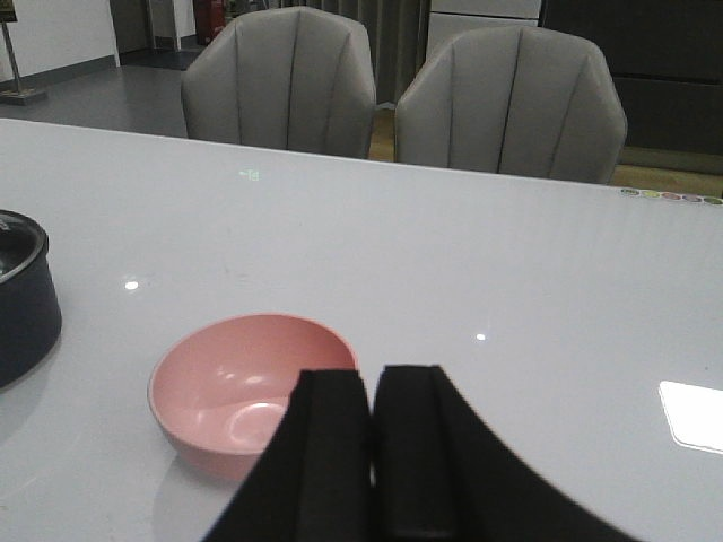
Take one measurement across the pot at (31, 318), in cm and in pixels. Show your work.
True size: about 12.4 cm
Edge pixels: (30, 219), (30, 368)
Size in pixels = 368 - 219 = 149 px
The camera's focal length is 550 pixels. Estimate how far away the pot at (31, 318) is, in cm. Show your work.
Depth = focal length * true size / size in pixels = 550 * 12.4 / 149 = 45.8 cm
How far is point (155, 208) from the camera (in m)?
0.717
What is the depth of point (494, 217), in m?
0.727
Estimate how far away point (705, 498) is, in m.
0.362
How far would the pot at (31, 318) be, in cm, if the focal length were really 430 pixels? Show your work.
Depth = focal length * true size / size in pixels = 430 * 12.4 / 149 = 35.8 cm
